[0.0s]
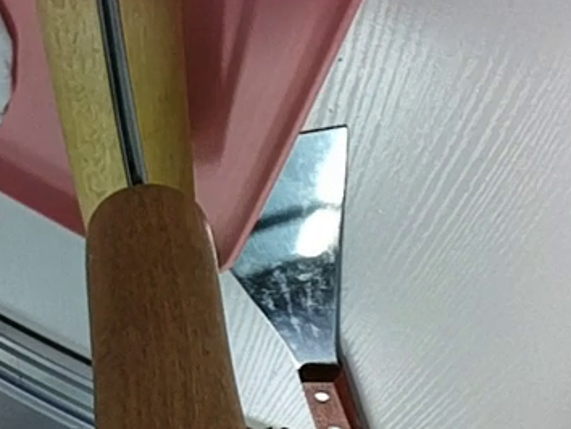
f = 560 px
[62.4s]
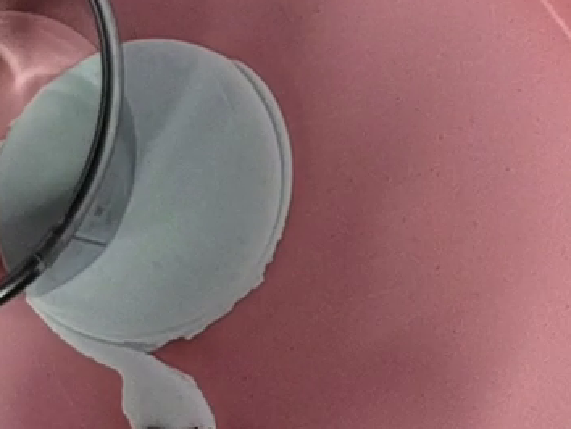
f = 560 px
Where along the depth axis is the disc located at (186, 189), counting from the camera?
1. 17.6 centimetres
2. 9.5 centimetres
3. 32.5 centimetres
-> 2
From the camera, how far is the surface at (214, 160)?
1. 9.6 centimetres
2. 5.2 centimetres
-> 1
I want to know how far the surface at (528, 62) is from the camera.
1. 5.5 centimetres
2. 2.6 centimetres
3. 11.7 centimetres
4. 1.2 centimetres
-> 3
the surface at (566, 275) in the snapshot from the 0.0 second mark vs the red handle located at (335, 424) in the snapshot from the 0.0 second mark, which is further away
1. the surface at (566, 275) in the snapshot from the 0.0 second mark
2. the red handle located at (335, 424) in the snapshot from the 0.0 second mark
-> 2
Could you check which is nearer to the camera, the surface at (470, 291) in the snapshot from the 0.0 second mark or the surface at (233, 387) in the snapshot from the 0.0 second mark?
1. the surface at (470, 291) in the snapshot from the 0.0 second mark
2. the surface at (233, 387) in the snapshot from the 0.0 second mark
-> 2
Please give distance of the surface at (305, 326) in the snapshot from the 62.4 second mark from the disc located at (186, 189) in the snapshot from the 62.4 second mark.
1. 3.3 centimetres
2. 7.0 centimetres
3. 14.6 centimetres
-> 1
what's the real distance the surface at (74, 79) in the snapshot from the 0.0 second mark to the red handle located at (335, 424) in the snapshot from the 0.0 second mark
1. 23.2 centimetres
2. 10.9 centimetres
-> 1
